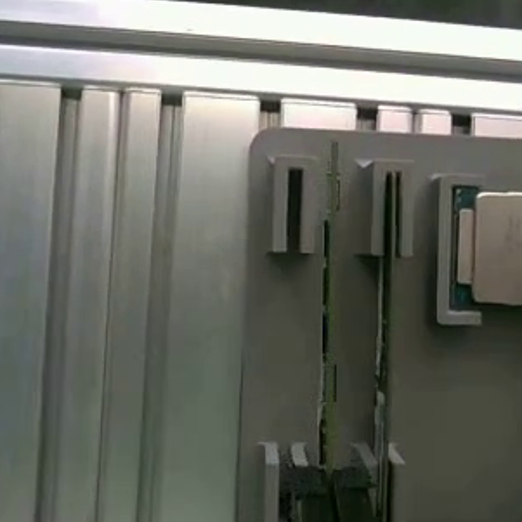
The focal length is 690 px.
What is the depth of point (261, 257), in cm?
27.0
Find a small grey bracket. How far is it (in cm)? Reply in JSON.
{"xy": [297, 181], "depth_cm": 25.8}
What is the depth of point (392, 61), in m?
0.290
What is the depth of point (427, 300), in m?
0.270
